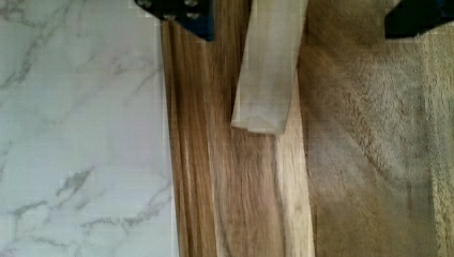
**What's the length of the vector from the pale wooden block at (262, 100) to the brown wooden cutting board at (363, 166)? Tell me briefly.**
~7.5 cm

